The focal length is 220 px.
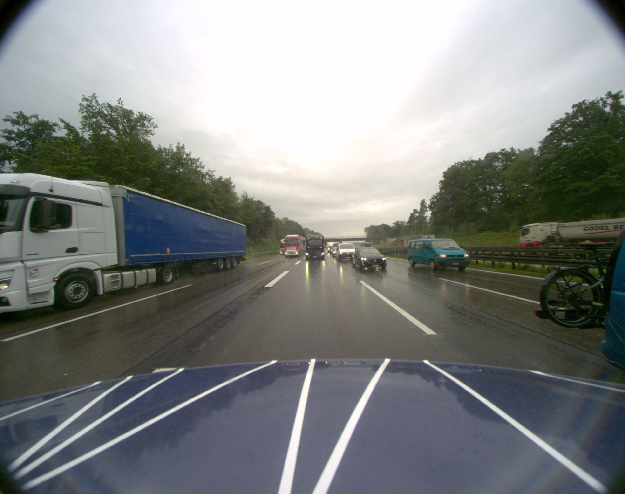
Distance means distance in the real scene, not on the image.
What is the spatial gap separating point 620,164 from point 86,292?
62.1m

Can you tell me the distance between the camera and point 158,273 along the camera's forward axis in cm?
946

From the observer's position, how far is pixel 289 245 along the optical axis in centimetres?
3722

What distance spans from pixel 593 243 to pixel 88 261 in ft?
35.1

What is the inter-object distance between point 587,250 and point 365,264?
472 inches

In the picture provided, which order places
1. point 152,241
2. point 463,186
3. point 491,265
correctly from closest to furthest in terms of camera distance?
point 152,241 < point 491,265 < point 463,186

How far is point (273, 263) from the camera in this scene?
76.6 ft

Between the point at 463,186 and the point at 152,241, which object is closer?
the point at 152,241

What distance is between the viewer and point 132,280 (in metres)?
8.12

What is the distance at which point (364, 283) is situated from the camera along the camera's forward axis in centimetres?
979

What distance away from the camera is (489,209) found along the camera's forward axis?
61.8 meters

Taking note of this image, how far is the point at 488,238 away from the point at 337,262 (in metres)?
44.8

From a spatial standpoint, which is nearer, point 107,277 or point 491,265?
point 107,277

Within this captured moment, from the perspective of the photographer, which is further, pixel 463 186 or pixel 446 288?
pixel 463 186

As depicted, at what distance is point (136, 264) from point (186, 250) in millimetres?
3245

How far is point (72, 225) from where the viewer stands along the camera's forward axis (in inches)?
254

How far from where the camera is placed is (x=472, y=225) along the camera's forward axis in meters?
53.7

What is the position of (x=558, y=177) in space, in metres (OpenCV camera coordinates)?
(42.16, -12.31, 37.86)

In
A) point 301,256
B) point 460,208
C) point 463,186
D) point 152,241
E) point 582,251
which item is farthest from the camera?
point 463,186

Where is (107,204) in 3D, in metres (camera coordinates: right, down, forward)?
(-6.85, -1.50, 7.30)

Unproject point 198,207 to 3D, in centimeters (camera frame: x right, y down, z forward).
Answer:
(-1614, -590, 3081)

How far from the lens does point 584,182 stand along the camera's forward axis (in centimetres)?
3422

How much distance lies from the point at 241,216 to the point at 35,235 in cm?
4583
